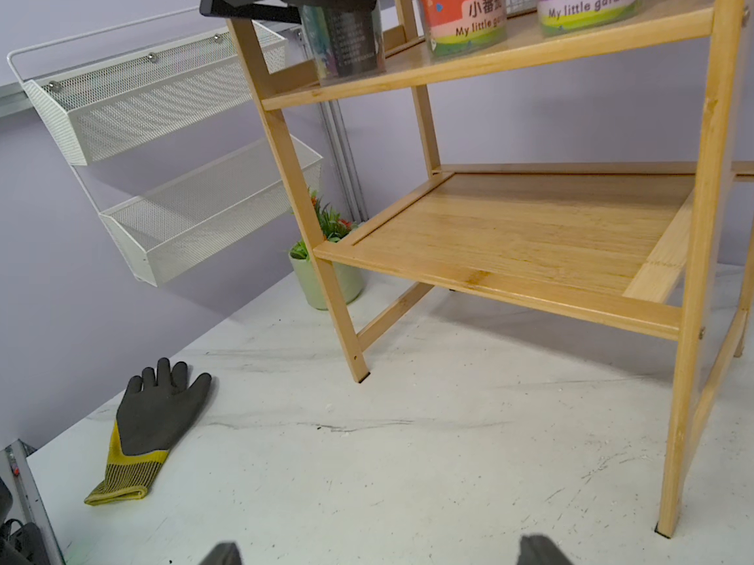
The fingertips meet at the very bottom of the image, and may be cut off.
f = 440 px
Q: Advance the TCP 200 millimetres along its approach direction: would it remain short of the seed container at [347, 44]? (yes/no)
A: yes
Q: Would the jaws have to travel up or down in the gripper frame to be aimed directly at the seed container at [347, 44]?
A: up
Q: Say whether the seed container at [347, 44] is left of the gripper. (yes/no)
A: yes
